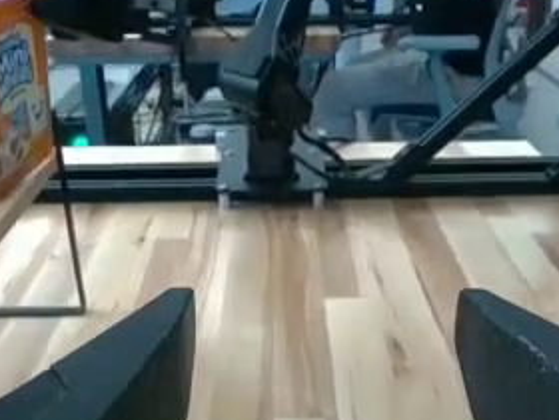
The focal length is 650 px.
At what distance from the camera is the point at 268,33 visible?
2.238 feet

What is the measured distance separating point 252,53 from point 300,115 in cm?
8.6

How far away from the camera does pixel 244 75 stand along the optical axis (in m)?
0.680

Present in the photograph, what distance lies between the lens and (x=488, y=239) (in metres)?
0.664

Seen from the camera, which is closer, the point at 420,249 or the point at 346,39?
the point at 420,249

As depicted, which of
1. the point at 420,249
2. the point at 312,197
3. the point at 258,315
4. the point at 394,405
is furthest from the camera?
the point at 312,197

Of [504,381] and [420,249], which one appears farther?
[420,249]

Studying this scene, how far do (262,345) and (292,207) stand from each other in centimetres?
25.6

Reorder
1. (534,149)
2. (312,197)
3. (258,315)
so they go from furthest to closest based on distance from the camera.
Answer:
(534,149)
(312,197)
(258,315)

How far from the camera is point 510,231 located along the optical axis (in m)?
0.677

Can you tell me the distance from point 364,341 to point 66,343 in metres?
0.237

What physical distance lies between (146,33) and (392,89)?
139.1 cm

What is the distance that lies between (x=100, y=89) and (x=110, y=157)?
3.637 ft

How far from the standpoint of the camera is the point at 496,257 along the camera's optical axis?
630 millimetres

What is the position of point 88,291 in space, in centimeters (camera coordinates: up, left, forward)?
(-7.3, 17.2, 58.3)

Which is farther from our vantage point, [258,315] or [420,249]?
[420,249]

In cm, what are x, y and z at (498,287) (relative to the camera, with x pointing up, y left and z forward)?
(-6.9, -19.6, 58.1)

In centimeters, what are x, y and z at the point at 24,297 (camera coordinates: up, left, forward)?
(-7.8, 22.7, 57.5)

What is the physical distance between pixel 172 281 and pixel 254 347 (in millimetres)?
128

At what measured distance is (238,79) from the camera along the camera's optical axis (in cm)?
68.2

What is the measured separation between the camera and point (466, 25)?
1733mm

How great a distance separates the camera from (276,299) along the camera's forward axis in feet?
1.866

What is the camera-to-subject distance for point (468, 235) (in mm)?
674
